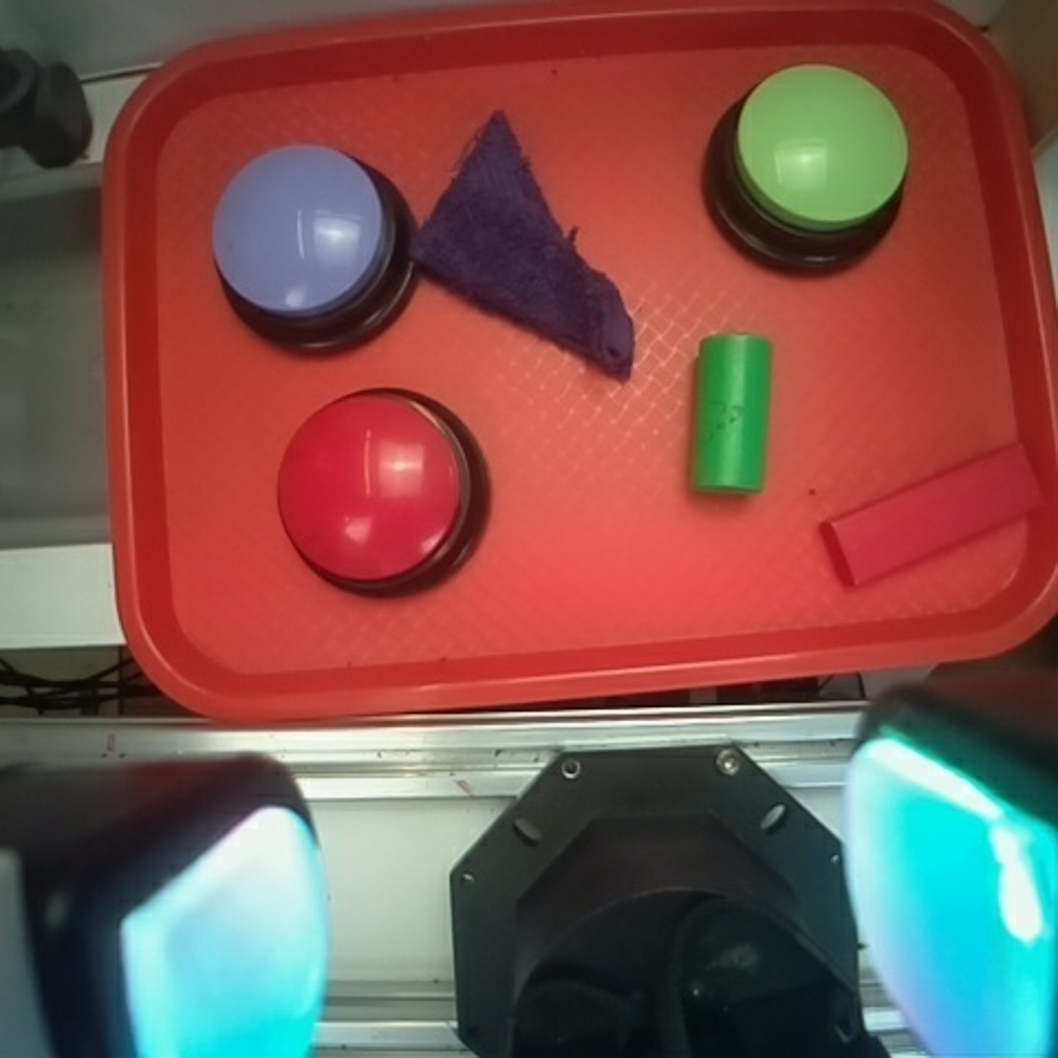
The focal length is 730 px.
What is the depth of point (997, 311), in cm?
31.9
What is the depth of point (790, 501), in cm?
31.0
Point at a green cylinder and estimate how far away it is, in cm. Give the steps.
Location: (732, 413)
Endpoints: (727, 492), (737, 335)
Span in pixels = sqrt((737 - 727)^2 + (492 - 335)^2) = 157 px
Actual span: about 6.2 cm
Distance from the camera = focal length * actual span / span in pixels = 730 * 6.2 / 157 = 28.8 cm
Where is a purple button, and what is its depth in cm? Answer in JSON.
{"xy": [307, 239], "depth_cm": 27.9}
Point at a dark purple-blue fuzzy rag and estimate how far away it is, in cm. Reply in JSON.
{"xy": [523, 247], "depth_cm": 30.1}
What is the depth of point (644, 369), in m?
0.312
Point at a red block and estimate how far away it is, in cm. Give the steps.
Location: (931, 512)
Endpoints: (920, 483), (949, 548)
Span in pixels = sqrt((949 - 920)^2 + (548 - 483)^2) = 71 px
Actual span: about 2.9 cm
Distance from the camera = focal length * actual span / span in pixels = 730 * 2.9 / 71 = 29.8 cm
